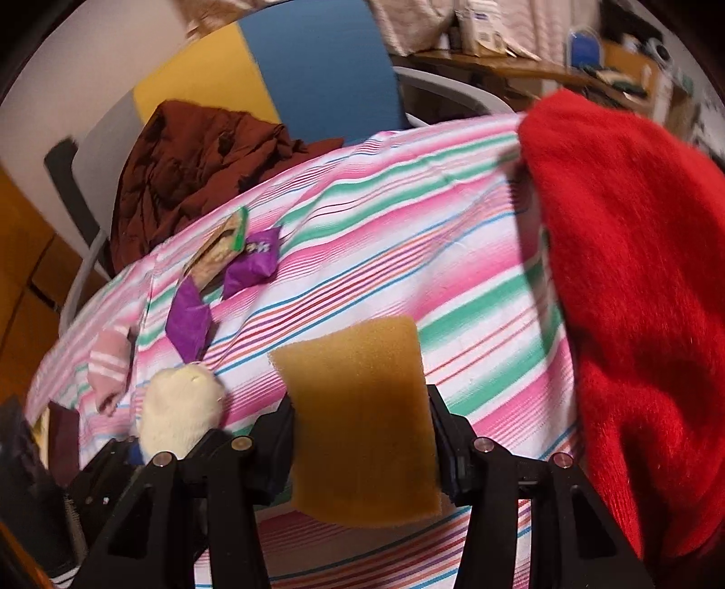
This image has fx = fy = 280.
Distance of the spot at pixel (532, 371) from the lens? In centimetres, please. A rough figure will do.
The spot at pixel (532, 371) sits about 14 cm away.
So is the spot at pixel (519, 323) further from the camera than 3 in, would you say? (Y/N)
Y
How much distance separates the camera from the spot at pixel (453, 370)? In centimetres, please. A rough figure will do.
That's 15 cm.
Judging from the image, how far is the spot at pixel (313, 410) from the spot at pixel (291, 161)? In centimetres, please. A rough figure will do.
Close to 62 cm.
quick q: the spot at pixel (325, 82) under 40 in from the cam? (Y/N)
Y
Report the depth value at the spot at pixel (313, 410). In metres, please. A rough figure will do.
0.09 m.
